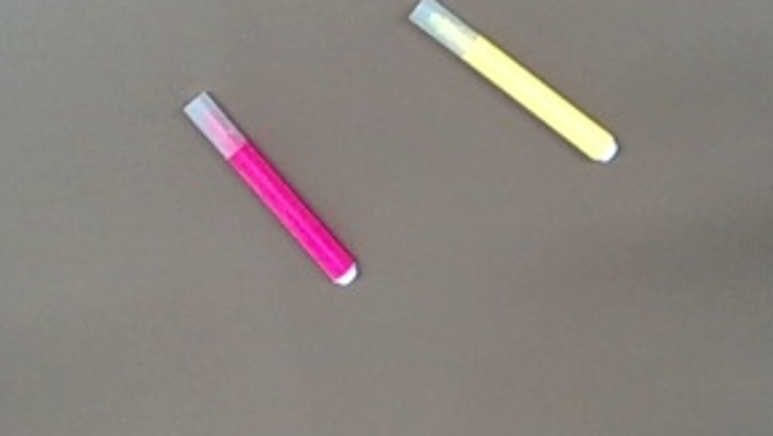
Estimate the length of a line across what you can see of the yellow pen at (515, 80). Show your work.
Actual size ≈ 13.3 cm
Opposite edges: (417, 4), (614, 157)
Size in the image = √((614 − 417)² + (157 − 4)²) = 249 px
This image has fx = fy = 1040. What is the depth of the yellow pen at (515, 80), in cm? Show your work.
Depth = focal length × actual size / size in the image = 1040 × 13.3 / 249 = 55.6 cm
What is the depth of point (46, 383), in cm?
61.7
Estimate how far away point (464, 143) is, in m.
0.562
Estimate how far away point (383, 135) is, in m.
0.562
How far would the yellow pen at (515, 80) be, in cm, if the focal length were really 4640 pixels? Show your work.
Depth = focal length × actual size / size in the image = 4640 × 13.3 / 249 = 247.8 cm
